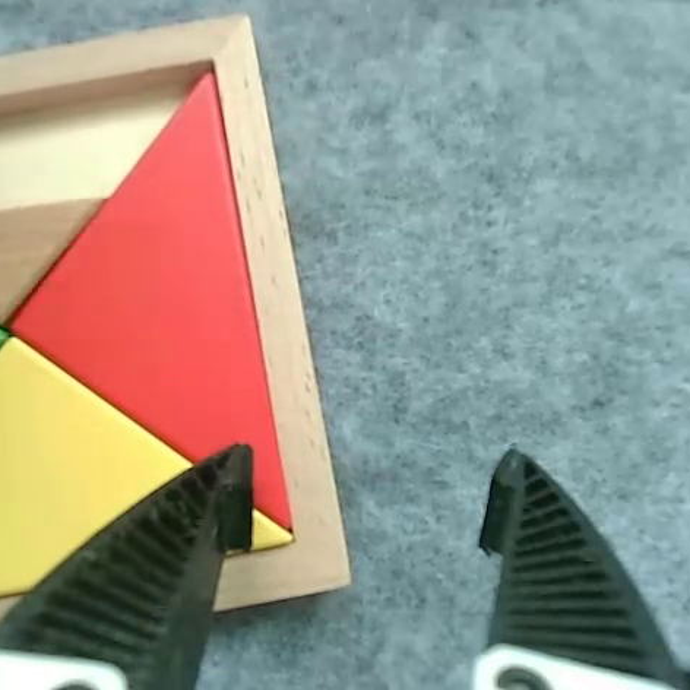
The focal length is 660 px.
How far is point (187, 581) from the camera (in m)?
0.091
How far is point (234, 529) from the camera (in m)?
0.110
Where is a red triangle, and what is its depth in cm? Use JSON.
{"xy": [142, 310], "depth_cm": 13.4}
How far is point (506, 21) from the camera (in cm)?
15.5
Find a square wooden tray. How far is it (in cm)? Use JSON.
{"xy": [81, 104], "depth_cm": 14.7}
